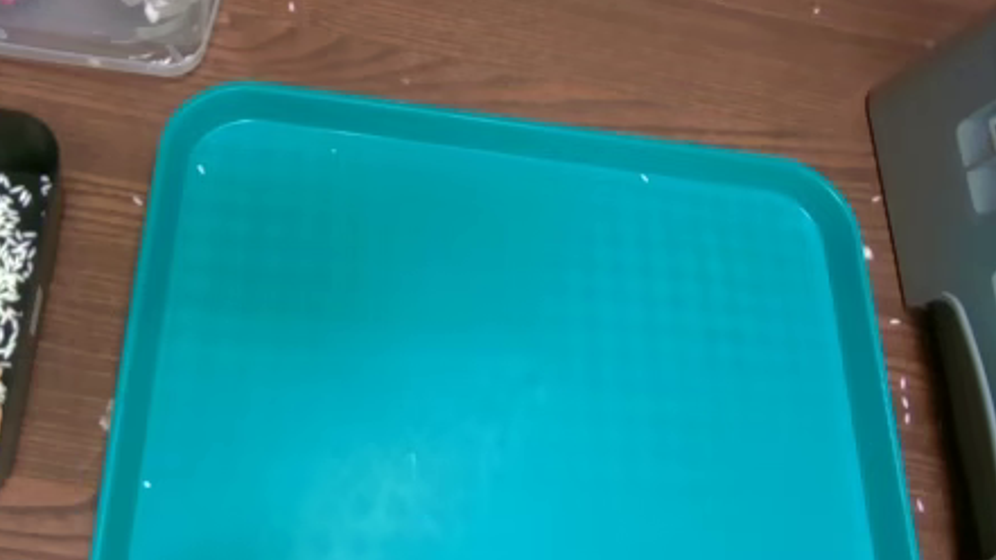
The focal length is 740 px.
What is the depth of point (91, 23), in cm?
39.3
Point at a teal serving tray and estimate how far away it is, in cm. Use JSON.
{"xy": [502, 407], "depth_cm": 38.3}
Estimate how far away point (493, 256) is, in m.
0.409
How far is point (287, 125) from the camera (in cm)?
41.1
